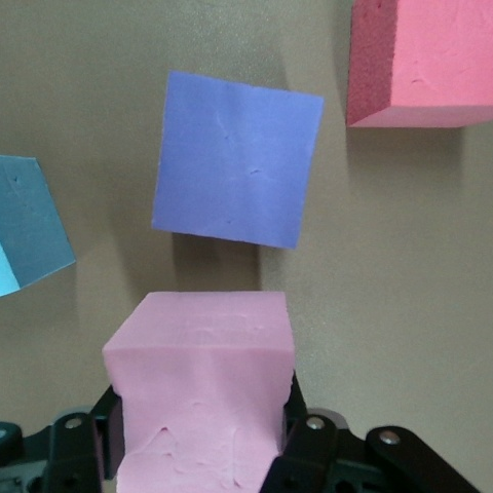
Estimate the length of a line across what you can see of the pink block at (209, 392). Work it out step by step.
True size ≈ 5.7 cm
Edges: (116, 392), (289, 392)
Size in the image = 289 − 116 = 173 px
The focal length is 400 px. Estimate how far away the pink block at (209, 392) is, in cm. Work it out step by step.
Distance from the camera = focal length × true size / size in the image = 400 × 5.7 / 173 = 13.2 cm
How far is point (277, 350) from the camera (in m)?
0.124
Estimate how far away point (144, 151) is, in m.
0.212
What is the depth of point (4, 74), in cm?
20.5
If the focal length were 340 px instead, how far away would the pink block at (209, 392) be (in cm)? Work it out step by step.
Distance from the camera = focal length × true size / size in the image = 340 × 5.7 / 173 = 11.2 cm
